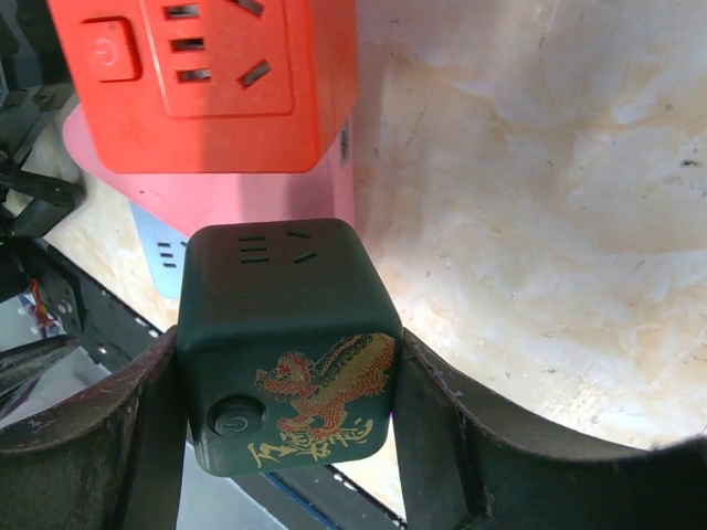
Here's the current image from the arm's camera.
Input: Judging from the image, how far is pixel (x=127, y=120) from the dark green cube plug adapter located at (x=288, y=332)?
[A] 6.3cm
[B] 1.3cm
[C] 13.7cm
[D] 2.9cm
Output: A
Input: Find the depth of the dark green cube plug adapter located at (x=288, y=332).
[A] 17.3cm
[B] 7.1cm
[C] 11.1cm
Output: C
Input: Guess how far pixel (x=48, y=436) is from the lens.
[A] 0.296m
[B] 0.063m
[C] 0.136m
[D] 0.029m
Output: B
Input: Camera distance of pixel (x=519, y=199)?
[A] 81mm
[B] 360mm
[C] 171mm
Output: C
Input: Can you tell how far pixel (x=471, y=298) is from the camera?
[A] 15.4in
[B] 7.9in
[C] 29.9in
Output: B
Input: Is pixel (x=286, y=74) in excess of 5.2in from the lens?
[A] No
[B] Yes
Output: A
